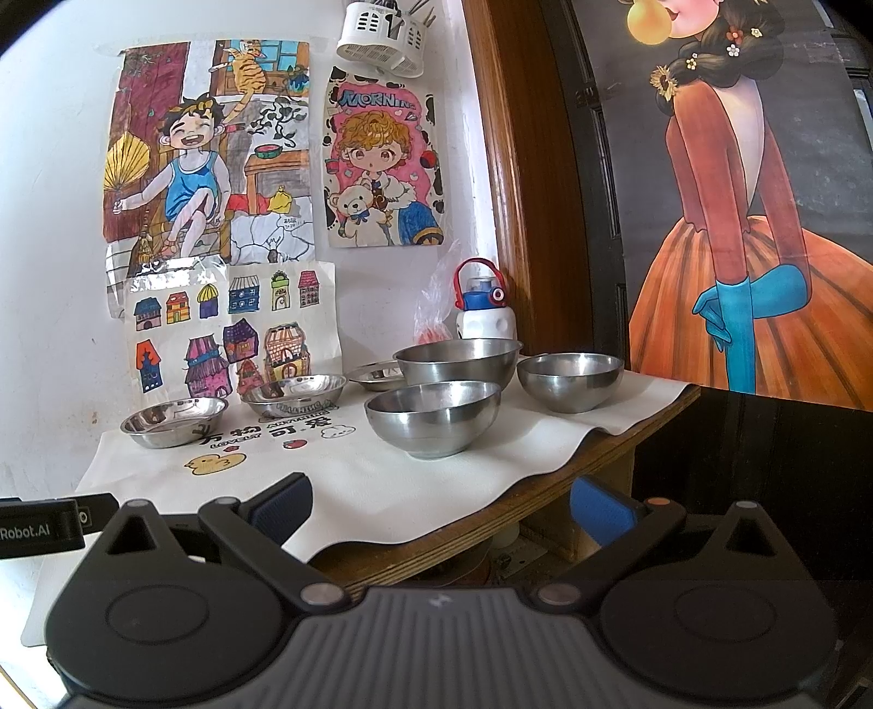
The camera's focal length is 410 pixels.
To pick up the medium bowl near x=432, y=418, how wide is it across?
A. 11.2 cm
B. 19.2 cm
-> A
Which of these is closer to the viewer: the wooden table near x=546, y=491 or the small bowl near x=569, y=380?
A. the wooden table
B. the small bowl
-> A
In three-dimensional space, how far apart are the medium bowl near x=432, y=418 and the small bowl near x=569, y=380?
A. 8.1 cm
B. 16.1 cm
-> B
